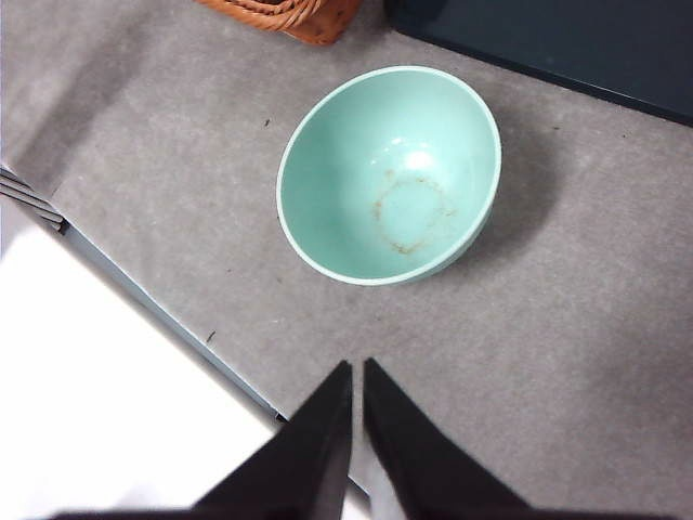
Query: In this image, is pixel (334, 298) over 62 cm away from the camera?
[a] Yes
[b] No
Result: b
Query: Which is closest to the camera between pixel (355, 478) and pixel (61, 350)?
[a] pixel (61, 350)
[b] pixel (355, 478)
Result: b
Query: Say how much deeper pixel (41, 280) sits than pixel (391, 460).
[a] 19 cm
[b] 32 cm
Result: b
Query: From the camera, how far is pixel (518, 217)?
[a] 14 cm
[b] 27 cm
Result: b
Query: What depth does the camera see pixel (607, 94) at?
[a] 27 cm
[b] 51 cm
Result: a
